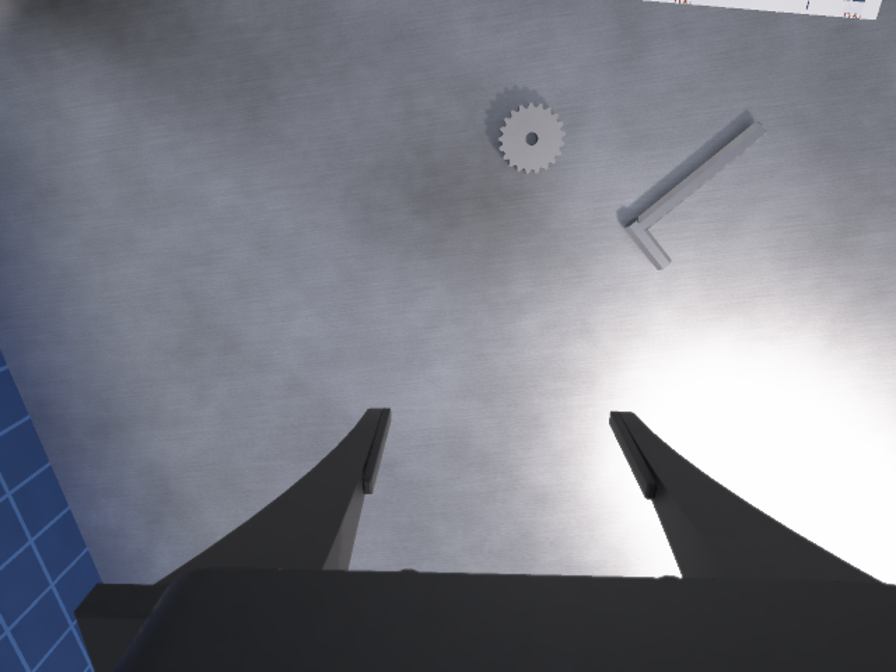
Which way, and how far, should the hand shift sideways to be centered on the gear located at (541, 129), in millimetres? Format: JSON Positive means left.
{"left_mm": -25}
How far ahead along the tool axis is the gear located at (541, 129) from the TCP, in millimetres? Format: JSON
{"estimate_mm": 138}
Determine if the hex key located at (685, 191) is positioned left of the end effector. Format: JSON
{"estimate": false}
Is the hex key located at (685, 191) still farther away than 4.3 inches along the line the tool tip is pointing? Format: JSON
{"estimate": true}
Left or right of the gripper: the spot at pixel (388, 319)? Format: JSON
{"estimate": "left"}
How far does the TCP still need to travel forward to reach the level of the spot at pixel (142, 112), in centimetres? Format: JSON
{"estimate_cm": 15.1}
